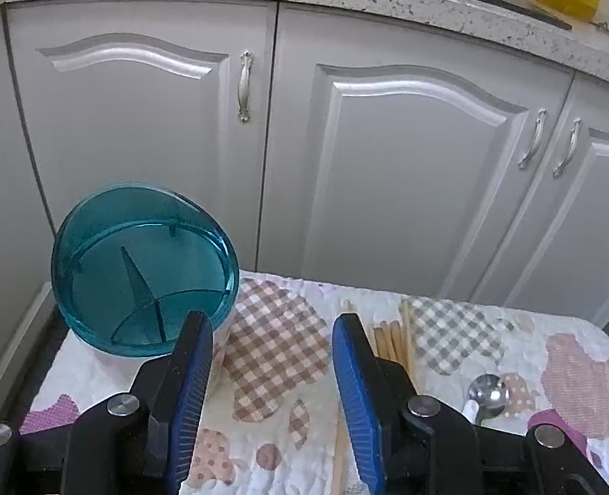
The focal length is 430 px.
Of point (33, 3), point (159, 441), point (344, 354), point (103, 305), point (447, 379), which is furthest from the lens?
point (33, 3)

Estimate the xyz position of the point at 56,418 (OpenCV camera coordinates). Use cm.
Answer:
(-19.5, 14.0, 28.3)

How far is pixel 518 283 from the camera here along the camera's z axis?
811 millimetres

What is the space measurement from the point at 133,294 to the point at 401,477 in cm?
26.1

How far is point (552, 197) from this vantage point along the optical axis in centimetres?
65.9

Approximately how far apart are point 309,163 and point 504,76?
32.9 centimetres

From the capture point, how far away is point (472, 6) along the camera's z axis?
1.471ft

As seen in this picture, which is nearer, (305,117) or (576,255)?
(305,117)

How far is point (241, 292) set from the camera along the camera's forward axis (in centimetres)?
40.6

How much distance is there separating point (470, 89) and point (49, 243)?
860mm

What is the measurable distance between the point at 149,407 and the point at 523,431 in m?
0.363

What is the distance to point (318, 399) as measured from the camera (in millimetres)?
337

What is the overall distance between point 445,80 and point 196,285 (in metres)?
0.456

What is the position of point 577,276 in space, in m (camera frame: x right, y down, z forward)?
(0.591, 0.070, 0.790)

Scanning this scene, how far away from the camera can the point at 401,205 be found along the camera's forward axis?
700mm

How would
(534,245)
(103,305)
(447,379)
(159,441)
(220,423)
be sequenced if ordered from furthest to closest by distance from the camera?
1. (534,245)
2. (447,379)
3. (220,423)
4. (103,305)
5. (159,441)

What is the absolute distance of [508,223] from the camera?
27.95 inches

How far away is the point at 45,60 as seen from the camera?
0.550 meters

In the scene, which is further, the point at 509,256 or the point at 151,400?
the point at 509,256

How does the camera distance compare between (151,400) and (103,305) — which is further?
(103,305)

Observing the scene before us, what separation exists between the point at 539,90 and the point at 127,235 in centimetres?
57.9

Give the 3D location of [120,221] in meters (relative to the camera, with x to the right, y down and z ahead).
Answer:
(-0.131, -0.018, 0.286)

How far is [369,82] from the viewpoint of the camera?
0.563 meters
